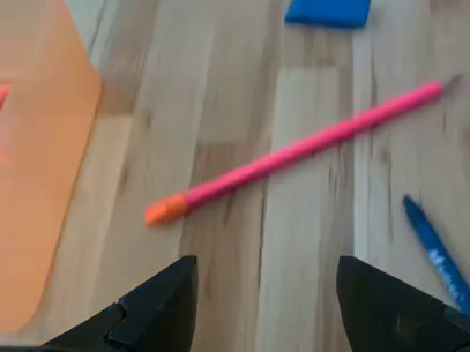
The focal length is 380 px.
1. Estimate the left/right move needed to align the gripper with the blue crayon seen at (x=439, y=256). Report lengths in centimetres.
right: 7.7
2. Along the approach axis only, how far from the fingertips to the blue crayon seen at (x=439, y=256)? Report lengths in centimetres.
5.0
